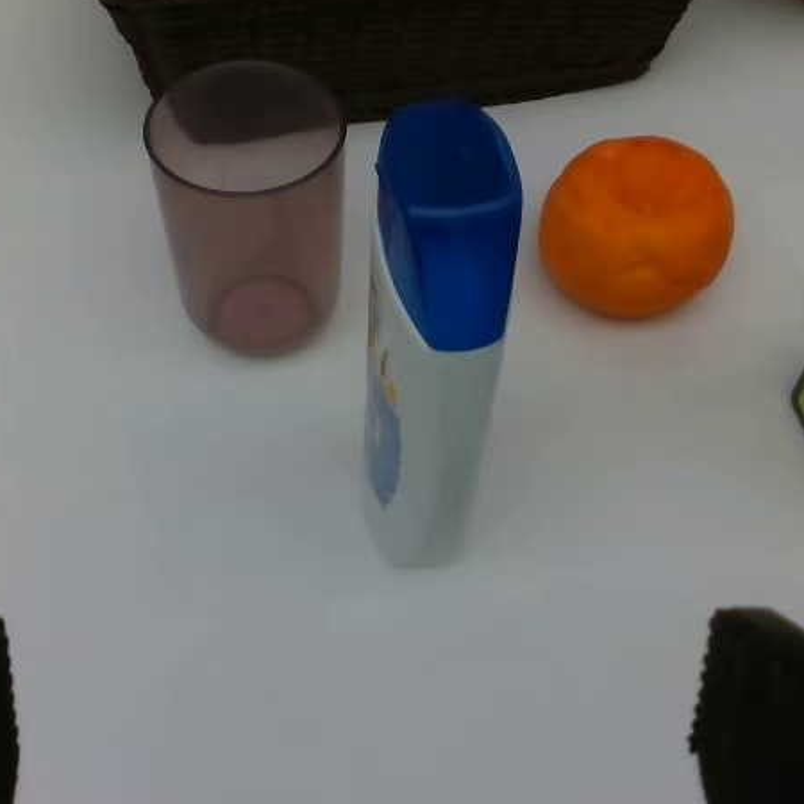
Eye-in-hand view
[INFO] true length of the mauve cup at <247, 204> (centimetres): 11
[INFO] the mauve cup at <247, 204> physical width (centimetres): 6
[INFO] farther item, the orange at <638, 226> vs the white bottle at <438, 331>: orange
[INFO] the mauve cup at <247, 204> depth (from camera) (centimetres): 36
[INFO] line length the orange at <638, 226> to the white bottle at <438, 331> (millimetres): 171
